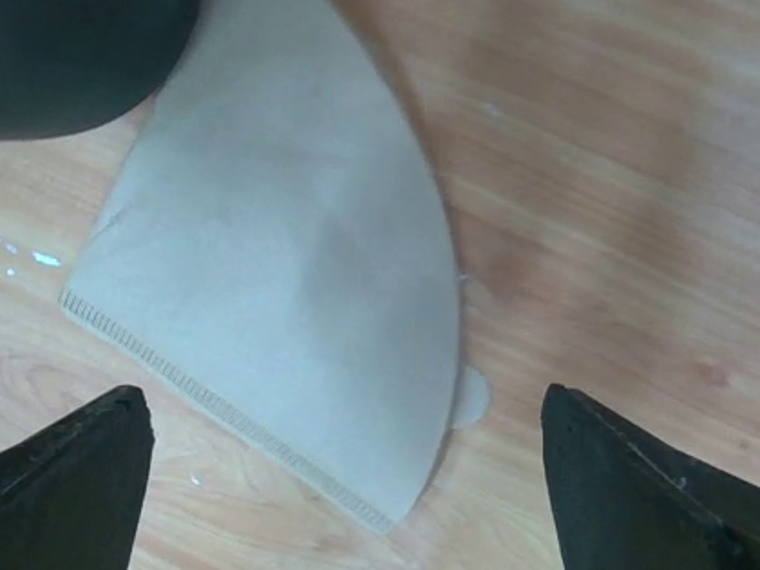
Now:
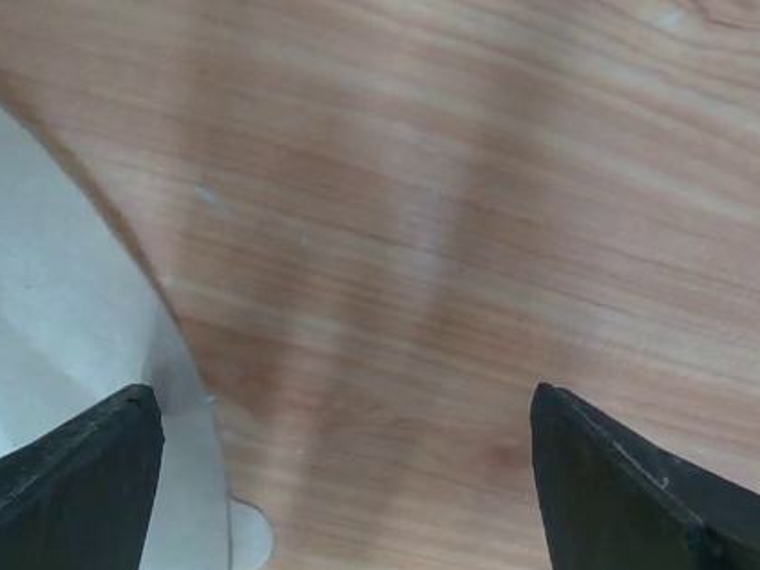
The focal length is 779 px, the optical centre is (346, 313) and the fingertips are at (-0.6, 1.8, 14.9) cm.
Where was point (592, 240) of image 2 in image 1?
out of view
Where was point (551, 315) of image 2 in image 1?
out of view
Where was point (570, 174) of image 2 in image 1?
out of view
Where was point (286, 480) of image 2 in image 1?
[509, 355]
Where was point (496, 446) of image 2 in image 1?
[697, 362]
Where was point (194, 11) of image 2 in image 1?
out of view
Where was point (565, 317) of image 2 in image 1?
out of view
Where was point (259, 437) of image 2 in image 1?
[495, 315]
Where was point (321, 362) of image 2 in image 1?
[558, 263]
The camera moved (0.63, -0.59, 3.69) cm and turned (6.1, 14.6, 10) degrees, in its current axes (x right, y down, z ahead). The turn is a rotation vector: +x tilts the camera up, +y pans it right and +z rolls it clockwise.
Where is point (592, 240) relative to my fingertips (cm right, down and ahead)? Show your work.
Match in image 1: out of view, so can't triangulate
Depth ≈ 14.9 cm
Right of the camera = (x - centre x) · depth / focal length = (592 - 346) · 14.9 / 779 = 4.7 cm
Down from the camera = (y - centre y) · depth / focal length = (240 - 313) · 14.9 / 779 = -1.4 cm
From the fingertips = (right, down, depth) - fingertips = (4.7, -1.4, 14.9) - (-0.6, 1.8, 14.9) = (5.3, -3.2, 0.0) cm
Is that point where the fingertips would close? no
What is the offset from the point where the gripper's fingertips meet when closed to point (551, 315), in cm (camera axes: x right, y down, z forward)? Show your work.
Match in image 1: out of view, so can't triangulate
Depth ≈ 15.3 cm
Right of the camera = (x - centre x) · depth / focal length = (551 - 346) · 15.3 / 779 = 4.0 cm
Down from the camera = (y - centre y) · depth / focal length = (315 - 313) · 15.3 / 779 = 0.0 cm
From the fingertips = (right, down, depth) - fingertips = (4.0, 0.0, 15.3) - (-0.6, 1.8, 14.9) = (4.6, -1.8, 0.4) cm
Is that point where the fingertips would close? no
